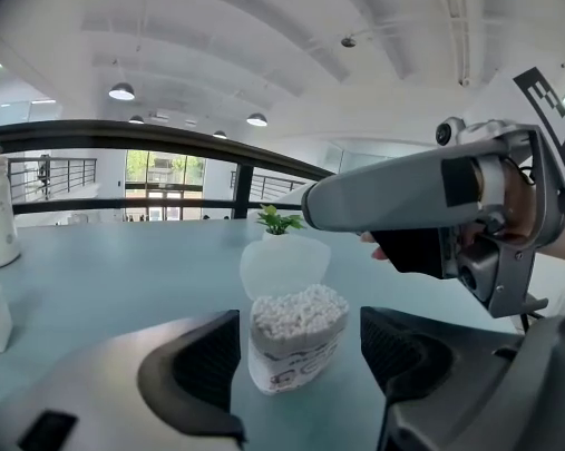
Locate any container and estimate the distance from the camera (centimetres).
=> [295, 336], 8 centimeters
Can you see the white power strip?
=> no
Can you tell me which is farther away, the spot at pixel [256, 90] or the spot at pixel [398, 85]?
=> the spot at pixel [256, 90]
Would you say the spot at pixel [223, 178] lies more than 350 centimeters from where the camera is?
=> yes
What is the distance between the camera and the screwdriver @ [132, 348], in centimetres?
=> I can't find the screwdriver in this picture.
